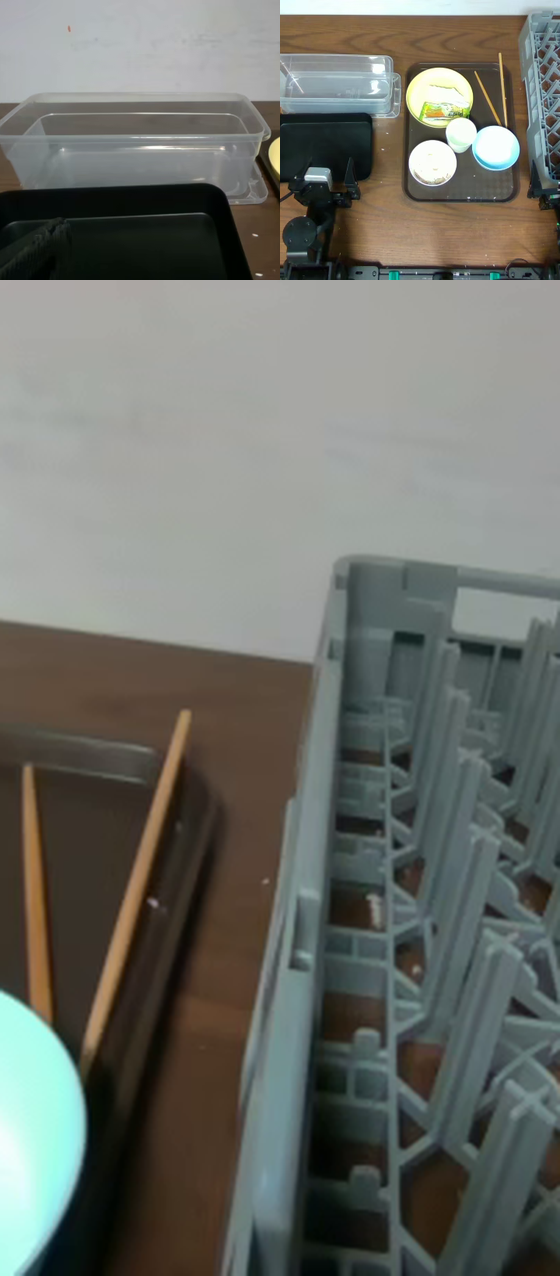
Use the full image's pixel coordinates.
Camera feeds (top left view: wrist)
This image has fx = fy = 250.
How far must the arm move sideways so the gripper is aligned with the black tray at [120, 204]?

6.6 cm left

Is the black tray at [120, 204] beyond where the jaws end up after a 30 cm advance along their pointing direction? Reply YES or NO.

NO

